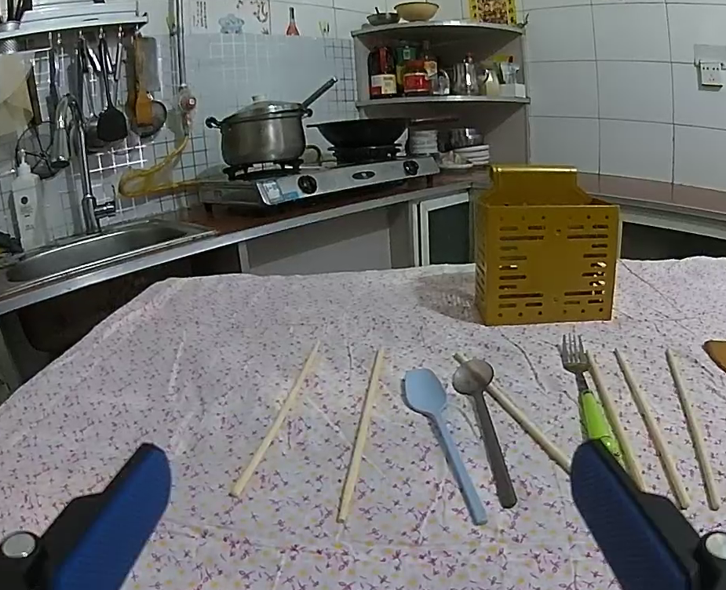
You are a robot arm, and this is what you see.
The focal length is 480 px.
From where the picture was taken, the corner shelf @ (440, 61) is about 1984 mm away.
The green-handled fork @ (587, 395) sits 351 mm from the camera.
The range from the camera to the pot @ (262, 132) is 1247 mm.
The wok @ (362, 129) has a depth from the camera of 1516 mm.
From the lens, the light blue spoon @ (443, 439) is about 327 mm away.
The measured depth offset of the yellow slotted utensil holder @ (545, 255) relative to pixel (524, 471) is 193 mm.
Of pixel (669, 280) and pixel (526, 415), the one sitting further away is pixel (669, 280).
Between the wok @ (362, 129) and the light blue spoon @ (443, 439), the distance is 1352 mm.
